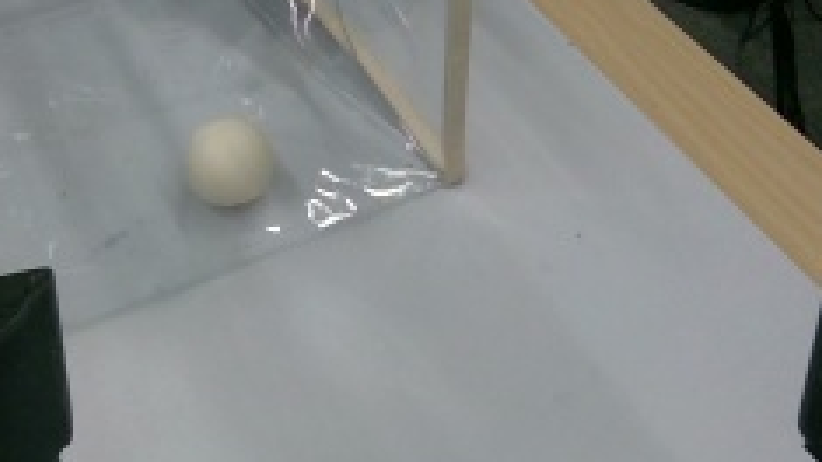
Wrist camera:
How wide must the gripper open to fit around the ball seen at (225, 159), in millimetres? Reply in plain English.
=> The real-world width of the ball seen at (225, 159) is close to 41 millimetres.
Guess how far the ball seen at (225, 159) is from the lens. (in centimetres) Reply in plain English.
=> Relative to the camera, the ball seen at (225, 159) sits at a depth of 34.2 centimetres.
